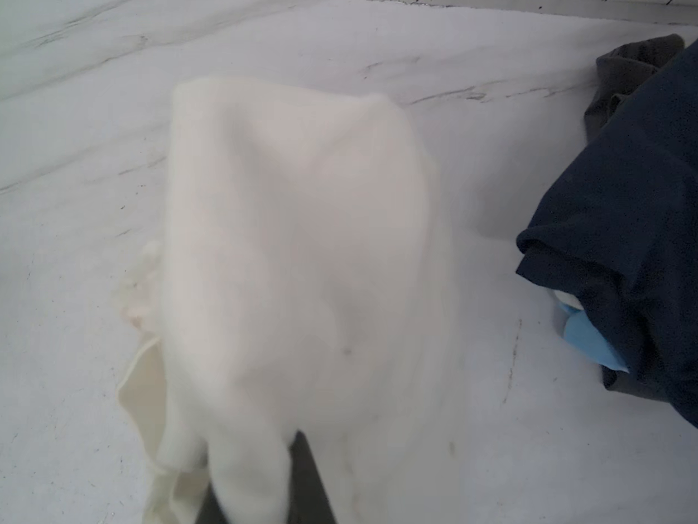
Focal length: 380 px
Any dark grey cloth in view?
Yep.
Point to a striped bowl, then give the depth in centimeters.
Not in the image.
